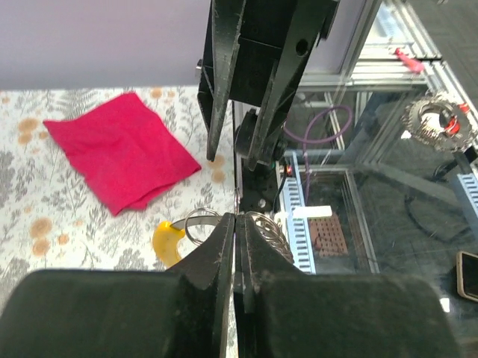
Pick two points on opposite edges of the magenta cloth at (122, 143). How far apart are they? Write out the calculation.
Actual size: about 20.1 cm
Endpoints: (84, 175), (157, 116)
Size in the image = sqrt((157 - 84)^2 + (175 - 116)^2) = 94 px
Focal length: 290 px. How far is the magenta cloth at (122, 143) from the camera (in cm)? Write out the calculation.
Depth = focal length * actual size / size in the image = 290 * 20.1 / 94 = 62.0 cm
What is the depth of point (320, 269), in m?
0.504
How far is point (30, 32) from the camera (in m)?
0.654
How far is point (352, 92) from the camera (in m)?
0.738
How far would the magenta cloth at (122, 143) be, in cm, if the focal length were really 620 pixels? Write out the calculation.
Depth = focal length * actual size / size in the image = 620 * 20.1 / 94 = 132.6 cm
